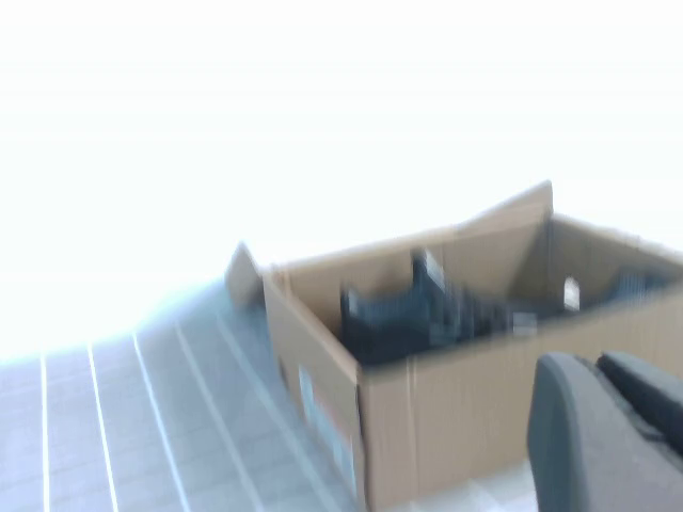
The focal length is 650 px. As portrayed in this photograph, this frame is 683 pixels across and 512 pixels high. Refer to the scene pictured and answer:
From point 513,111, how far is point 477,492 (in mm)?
486

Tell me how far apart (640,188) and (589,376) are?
2.950 ft

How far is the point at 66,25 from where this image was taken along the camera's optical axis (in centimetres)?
59.7

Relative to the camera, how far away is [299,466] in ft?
1.664

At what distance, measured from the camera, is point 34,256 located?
0.667 meters

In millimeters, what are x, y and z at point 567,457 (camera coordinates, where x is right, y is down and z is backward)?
(30, 24, -85)

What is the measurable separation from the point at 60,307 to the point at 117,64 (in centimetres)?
26.4

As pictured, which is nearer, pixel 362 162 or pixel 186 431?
pixel 186 431

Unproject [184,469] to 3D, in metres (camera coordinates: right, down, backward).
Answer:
(-0.122, 0.159, -0.517)

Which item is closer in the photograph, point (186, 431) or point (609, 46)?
point (186, 431)

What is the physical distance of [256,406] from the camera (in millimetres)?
585

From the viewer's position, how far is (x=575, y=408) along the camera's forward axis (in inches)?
3.60

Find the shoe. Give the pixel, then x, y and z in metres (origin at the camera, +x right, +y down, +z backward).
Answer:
(426, 315), at (0.078, 0.039, -0.567)

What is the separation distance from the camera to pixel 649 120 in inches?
33.81

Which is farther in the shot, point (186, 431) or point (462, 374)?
point (186, 431)

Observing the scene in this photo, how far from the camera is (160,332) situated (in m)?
0.736

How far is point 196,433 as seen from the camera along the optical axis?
55.8 cm

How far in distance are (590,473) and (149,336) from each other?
0.697m

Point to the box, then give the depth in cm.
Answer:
[426, 417], 43.8 cm
